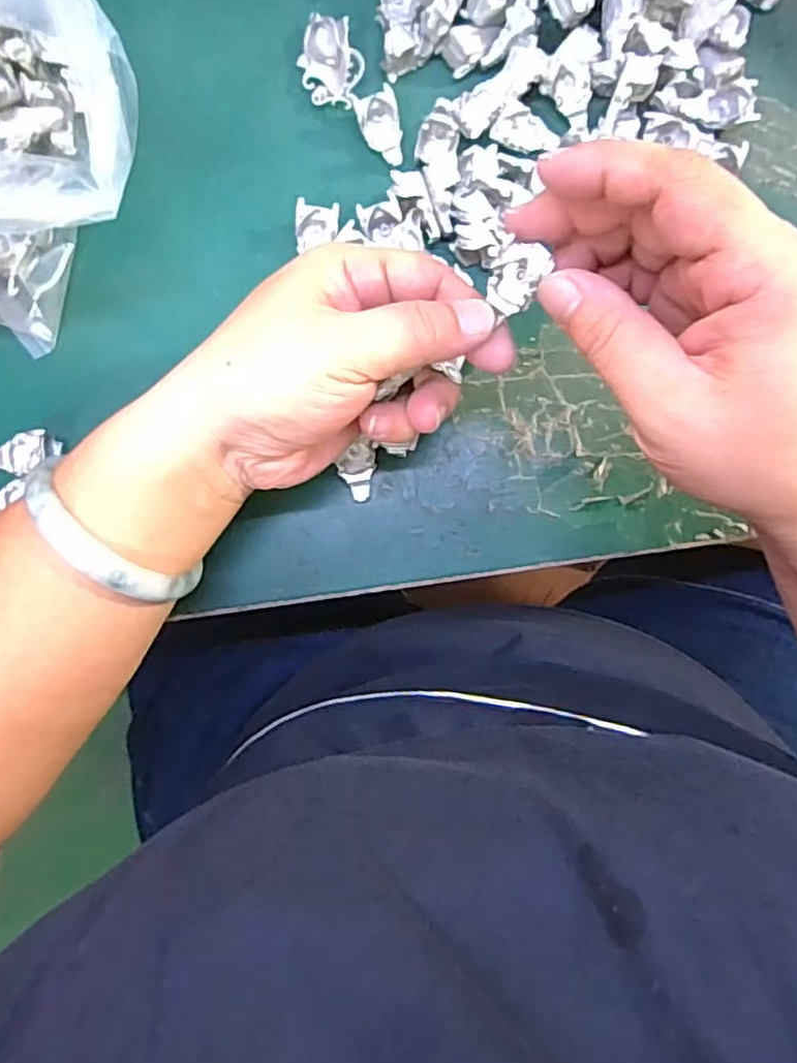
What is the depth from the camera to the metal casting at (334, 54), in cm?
30.6
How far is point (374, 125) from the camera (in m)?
0.292
